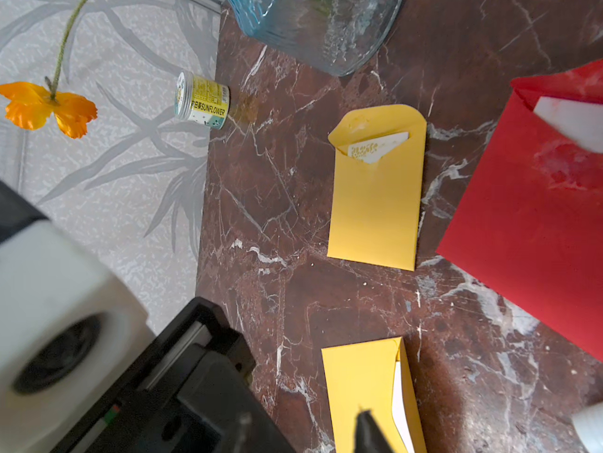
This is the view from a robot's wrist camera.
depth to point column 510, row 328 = 194 mm
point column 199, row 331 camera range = 135 mm
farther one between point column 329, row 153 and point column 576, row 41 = Point column 329, row 153
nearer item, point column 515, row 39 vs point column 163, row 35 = Point column 515, row 39
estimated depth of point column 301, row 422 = 359 mm
